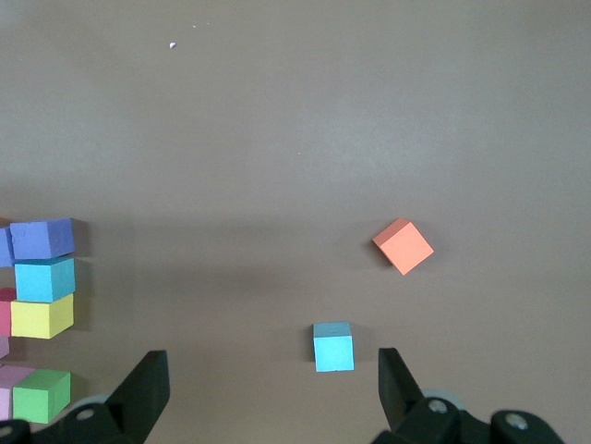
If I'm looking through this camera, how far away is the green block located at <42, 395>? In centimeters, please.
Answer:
It's 59.9 cm away.
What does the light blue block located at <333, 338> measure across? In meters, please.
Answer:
Approximately 0.061 m.
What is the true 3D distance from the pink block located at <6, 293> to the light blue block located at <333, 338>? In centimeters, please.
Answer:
Looks like 55.9 cm.
